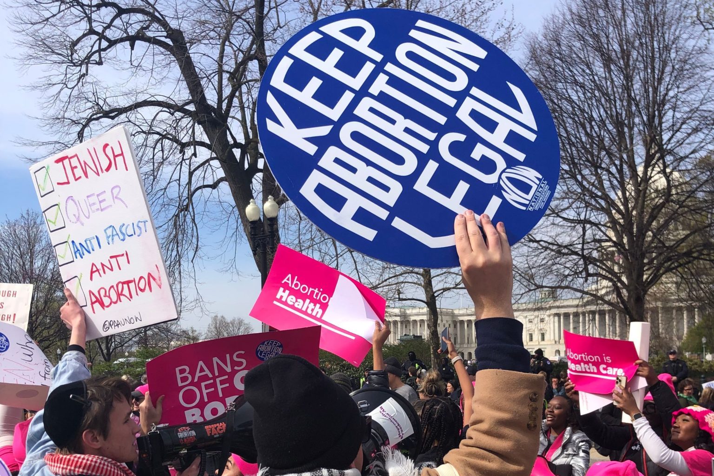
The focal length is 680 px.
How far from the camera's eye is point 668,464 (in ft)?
13.9

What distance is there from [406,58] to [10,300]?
582 centimetres

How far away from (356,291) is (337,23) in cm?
322

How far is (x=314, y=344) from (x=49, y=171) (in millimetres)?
1761

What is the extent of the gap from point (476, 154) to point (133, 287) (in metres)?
2.23

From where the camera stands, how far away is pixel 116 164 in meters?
3.60

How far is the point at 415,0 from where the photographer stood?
48.2 ft

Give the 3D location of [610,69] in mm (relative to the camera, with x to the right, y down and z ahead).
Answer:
(7963, -5277, 21219)

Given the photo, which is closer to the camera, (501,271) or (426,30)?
(501,271)

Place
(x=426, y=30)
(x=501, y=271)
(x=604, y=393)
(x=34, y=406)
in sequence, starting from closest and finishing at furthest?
(x=501, y=271) < (x=426, y=30) < (x=34, y=406) < (x=604, y=393)

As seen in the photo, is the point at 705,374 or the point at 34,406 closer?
the point at 34,406

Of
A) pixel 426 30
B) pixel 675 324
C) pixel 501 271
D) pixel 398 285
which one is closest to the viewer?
pixel 501 271

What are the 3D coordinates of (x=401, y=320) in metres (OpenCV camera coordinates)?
(1.95, 3.61, 29.39)

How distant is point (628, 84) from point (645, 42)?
1.36 metres

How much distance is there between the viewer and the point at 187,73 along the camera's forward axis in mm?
12461

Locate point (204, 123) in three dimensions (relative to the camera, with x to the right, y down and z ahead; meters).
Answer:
(-2.90, -2.18, 12.84)

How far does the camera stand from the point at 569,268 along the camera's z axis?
21797 mm

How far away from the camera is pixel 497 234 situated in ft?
5.42

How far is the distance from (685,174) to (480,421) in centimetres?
2274

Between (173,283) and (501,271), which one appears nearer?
(501,271)

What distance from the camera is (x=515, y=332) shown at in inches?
59.4

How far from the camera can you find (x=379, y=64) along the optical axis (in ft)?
6.40

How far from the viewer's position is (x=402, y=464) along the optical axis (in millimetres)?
1748
